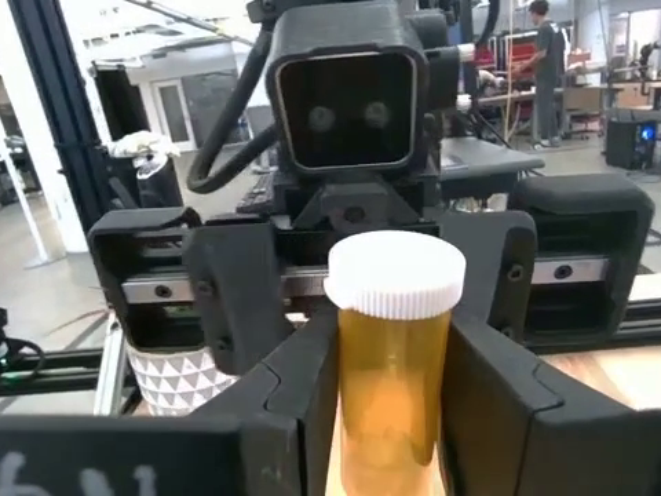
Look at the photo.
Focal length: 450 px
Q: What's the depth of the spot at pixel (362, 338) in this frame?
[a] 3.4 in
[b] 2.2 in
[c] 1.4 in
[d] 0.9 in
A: [a] 3.4 in
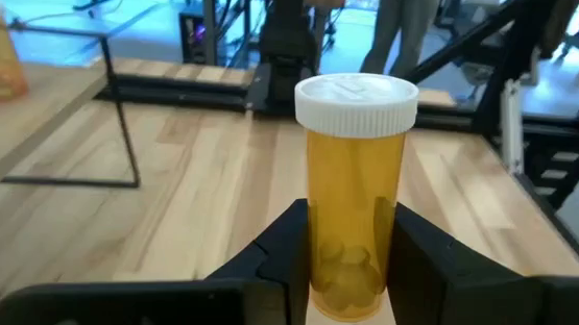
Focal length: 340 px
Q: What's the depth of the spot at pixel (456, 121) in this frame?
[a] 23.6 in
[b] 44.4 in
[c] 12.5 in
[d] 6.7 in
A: [a] 23.6 in
